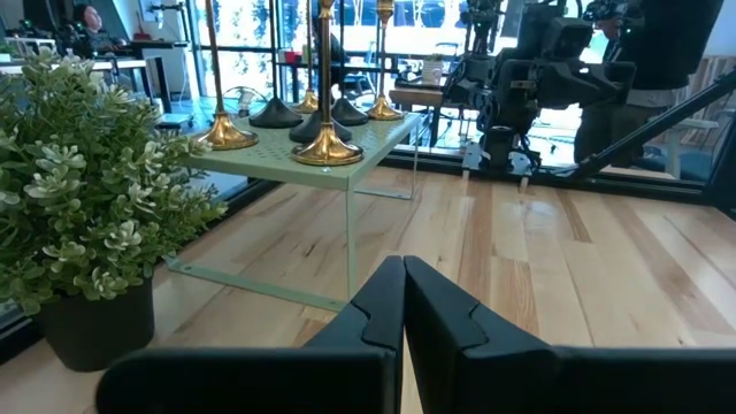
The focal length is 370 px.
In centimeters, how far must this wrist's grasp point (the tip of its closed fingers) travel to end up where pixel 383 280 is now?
2.4

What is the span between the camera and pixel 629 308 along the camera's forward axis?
1.249 feet

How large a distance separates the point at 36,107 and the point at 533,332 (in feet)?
1.34

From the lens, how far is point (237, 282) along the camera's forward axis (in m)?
0.40

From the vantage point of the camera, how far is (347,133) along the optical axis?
0.41 meters

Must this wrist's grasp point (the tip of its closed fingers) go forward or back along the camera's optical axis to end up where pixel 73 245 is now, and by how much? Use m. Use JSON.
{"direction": "forward", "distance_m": 0.086}

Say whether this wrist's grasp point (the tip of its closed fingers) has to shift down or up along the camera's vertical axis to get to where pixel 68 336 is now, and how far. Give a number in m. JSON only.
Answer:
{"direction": "down", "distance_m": 0.072}

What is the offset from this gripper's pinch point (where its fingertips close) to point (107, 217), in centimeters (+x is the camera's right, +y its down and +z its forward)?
(-16.4, -1.5, 10.6)

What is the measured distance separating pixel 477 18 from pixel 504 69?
173mm

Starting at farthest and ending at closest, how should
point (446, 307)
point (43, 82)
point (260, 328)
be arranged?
point (260, 328), point (43, 82), point (446, 307)

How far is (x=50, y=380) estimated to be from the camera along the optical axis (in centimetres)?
28.0

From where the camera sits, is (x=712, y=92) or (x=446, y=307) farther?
(x=712, y=92)

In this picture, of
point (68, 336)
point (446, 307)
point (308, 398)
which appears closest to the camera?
point (308, 398)

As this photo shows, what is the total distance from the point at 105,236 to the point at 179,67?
194.02 inches

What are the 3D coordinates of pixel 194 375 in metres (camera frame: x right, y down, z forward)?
(-0.017, 0.015, 0.035)

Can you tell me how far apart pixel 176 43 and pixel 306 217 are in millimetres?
4469

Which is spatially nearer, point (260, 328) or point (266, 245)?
point (260, 328)

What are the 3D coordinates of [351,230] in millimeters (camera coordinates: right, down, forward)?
(-17, 17, 325)

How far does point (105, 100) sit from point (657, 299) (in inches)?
20.80

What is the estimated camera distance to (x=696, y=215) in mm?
607

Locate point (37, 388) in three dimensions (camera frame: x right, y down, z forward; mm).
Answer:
(-246, 131, 273)

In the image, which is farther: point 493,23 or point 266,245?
point 493,23

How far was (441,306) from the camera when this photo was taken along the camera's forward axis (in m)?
0.07

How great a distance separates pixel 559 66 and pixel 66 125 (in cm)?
56.5

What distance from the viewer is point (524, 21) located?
552 millimetres

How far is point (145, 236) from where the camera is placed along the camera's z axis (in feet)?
0.72

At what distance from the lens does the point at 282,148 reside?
0.37 meters
